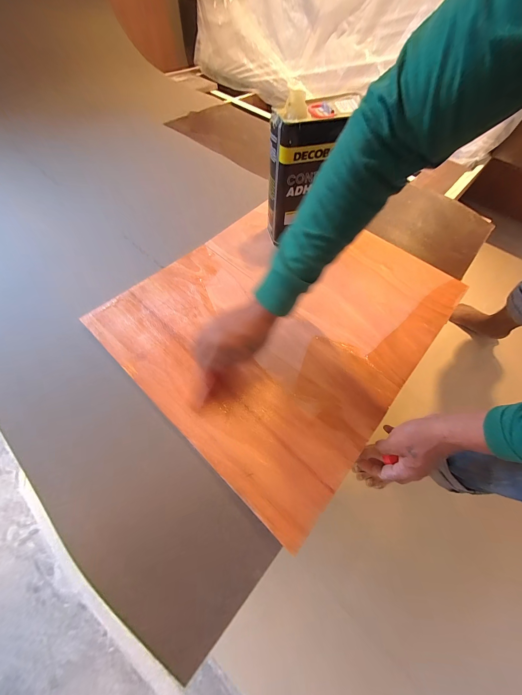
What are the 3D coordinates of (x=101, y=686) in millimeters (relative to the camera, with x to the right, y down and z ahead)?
(-302, 643, 444)

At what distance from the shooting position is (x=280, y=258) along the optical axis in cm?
31.2

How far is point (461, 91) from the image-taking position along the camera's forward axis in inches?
7.02

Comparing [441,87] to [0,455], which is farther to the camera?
[0,455]

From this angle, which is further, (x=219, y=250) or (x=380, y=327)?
(x=219, y=250)

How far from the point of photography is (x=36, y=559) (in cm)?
52.9

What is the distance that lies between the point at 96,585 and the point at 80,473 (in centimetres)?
14.4

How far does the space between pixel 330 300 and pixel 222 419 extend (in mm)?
336

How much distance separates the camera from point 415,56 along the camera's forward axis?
0.193m

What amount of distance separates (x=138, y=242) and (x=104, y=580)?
0.941 m

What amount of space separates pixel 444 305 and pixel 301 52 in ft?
4.079

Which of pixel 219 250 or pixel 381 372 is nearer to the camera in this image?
pixel 381 372

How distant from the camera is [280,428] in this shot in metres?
0.396

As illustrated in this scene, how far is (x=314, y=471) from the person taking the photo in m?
0.366

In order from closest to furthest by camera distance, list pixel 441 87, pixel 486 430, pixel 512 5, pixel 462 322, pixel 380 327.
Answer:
pixel 512 5
pixel 441 87
pixel 486 430
pixel 380 327
pixel 462 322

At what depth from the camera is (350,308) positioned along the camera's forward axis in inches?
20.45

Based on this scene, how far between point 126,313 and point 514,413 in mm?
629

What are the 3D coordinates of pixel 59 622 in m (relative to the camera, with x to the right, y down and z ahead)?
(-0.414, 0.566, 0.483)

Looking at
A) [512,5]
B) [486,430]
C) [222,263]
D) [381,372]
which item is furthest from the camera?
[222,263]

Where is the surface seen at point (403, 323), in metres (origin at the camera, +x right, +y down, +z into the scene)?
(0.302, -0.051, 0.498)

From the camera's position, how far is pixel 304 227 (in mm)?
290

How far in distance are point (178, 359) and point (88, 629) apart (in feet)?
1.949

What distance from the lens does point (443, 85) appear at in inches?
7.17
